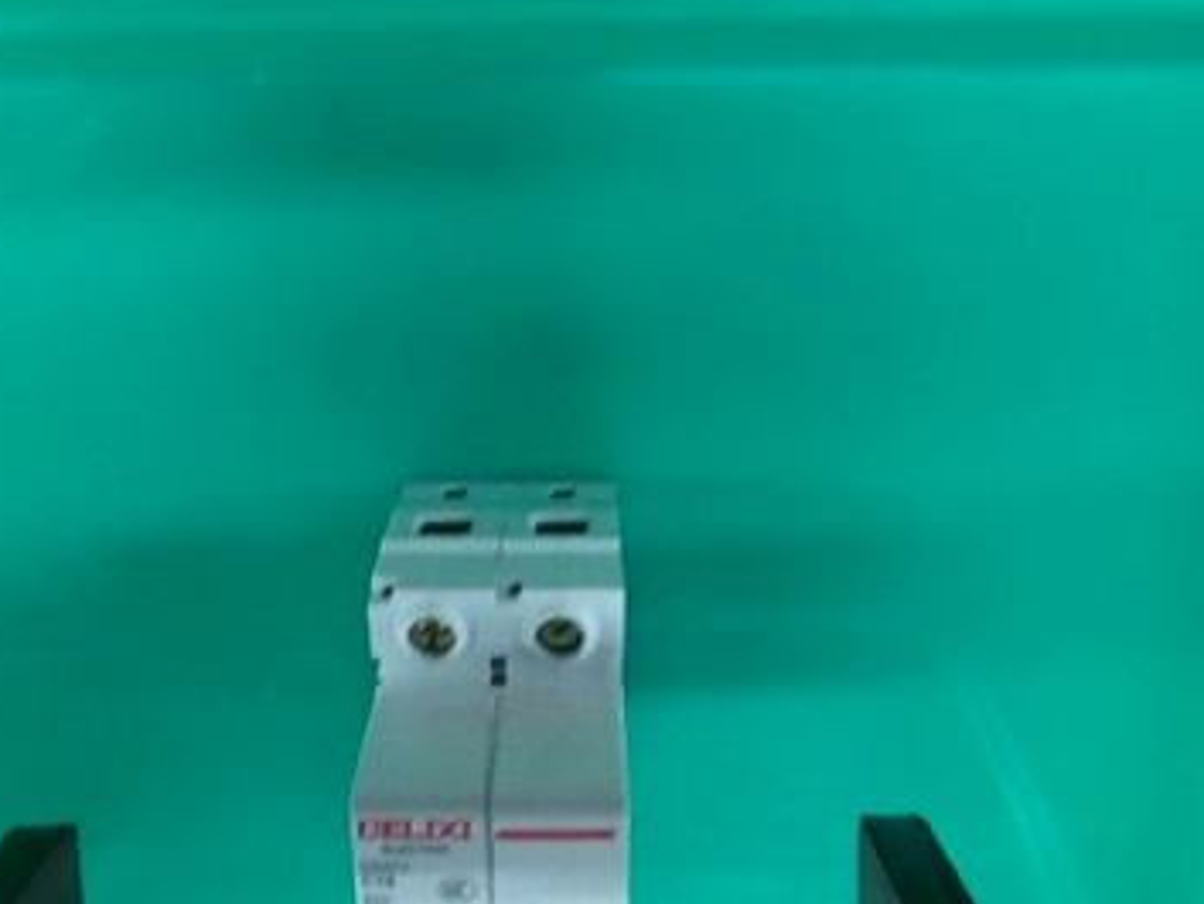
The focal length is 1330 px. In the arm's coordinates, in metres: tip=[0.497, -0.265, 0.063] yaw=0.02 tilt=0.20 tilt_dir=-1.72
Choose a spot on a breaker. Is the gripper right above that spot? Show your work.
Breaker: pixel (499, 820)
Going straight down, the gripper lands at: (470, 844)
Error right in the image ≈ 0.004 m
Error up in the image ≈ 0.004 m
Image right, in the arm's axes = (cos(yaw), sin(yaw)) = (cos(0.02), sin(0.02)) = (1.000, 0.020)
Image up, in the arm's axes = (-sin(yaw), cos(yaw)) = (-0.020, 1.000)
Move = error right · image right + error up · image up = 0.004 · (1.000, 0.020) + 0.004 · (-0.020, 1.000) = (0.004, 0.004) m
Goal = tip + move = (0.497, -0.265) + (0.004, 0.004) = (0.501, -0.261) m
Length of the move = √(0.004² + 0.004²) = 0.006 m
Lined up (within 0.02 m)? 0.006 < 0.02, so yes
